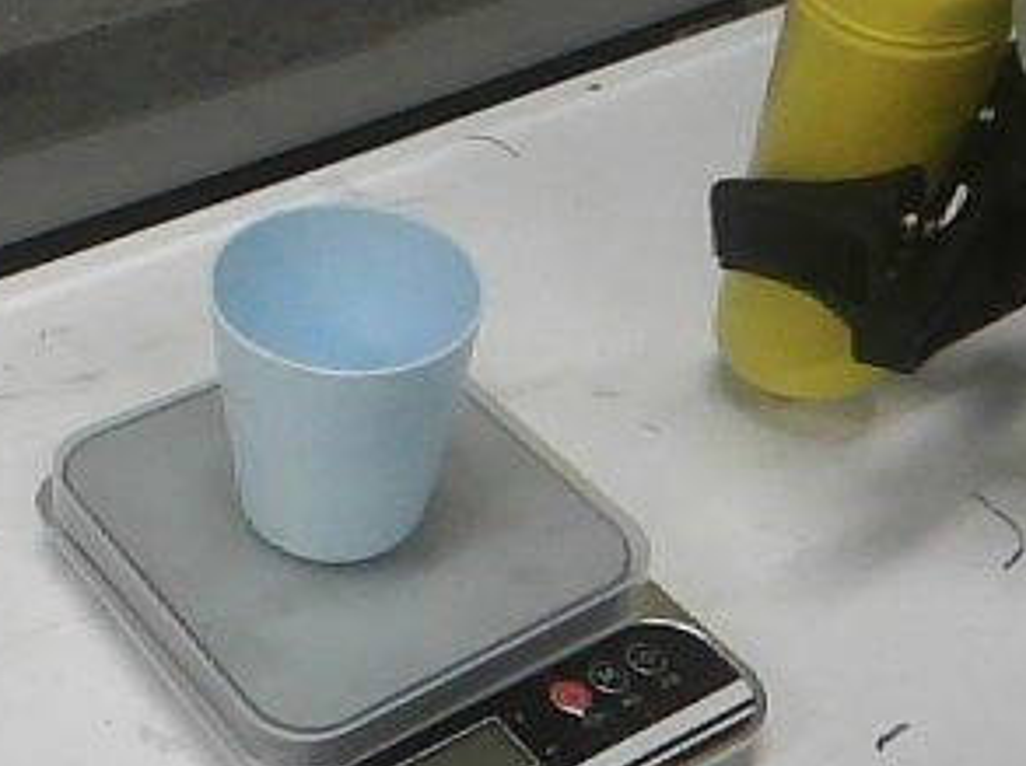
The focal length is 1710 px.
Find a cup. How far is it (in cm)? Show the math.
Location: (344, 302)
Edges: (348, 204), (348, 561)
Size in the image = 561 - 204 = 357 px
Actual size ≈ 10.1 cm
Depth = focal length · actual size / size in the image = 1710 · 10.1 / 357 = 48.4 cm
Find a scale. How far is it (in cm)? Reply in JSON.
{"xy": [453, 704], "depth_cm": 48.3}
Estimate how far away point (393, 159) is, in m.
0.74
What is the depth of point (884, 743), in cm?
51.3
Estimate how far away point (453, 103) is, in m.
0.76
